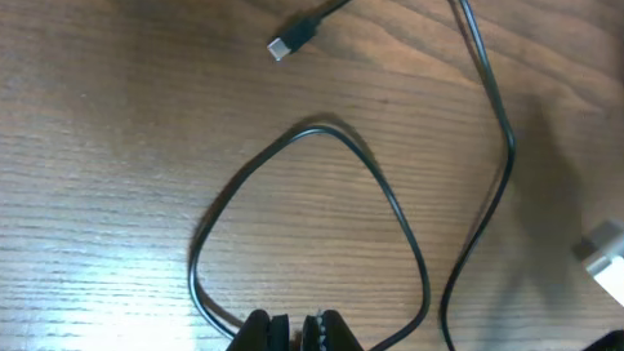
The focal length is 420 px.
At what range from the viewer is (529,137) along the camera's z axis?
0.257 metres

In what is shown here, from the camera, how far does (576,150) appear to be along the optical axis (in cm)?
27.4

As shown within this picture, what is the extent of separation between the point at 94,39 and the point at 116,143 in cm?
4.1

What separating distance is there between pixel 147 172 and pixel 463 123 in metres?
0.168

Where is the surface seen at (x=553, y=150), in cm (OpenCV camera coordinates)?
(15.1, -1.6, 26.6)

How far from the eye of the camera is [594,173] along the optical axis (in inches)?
11.17

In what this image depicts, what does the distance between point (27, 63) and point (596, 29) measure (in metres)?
0.311

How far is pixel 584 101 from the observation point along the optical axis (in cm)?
27.2

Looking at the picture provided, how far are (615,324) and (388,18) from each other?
0.922 ft

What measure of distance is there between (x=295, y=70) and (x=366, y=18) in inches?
1.78

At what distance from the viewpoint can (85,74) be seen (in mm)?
162

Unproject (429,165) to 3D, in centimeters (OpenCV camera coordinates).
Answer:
(6.4, -0.5, 23.1)

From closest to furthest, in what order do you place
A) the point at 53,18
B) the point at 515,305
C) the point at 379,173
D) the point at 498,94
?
the point at 53,18
the point at 379,173
the point at 498,94
the point at 515,305

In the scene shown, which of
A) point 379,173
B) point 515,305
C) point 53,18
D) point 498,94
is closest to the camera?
point 53,18

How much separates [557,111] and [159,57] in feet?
0.767

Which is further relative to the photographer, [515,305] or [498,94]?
[515,305]

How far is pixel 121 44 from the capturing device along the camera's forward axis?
166 mm

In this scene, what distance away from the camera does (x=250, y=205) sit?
19.4cm

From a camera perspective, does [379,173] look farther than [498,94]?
No

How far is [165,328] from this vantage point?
0.184 meters

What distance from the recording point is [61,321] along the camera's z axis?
6.59 inches

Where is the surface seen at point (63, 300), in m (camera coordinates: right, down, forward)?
(-0.103, 0.051, 0.167)

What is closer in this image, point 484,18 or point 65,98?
point 65,98
